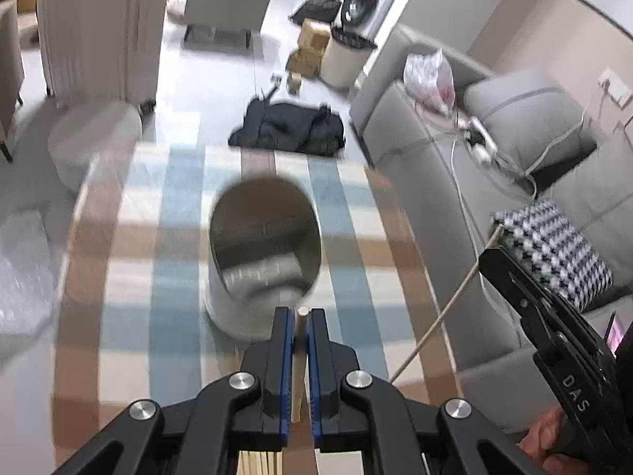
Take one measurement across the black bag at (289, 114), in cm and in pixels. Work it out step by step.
True span ≈ 35.8 cm
Edge pixels: (245, 110), (342, 120)
Span in the image = √((342 - 245)² + (120 - 110)²) = 98 px
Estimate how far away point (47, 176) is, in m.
0.740
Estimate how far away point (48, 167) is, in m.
0.755
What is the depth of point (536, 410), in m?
0.482
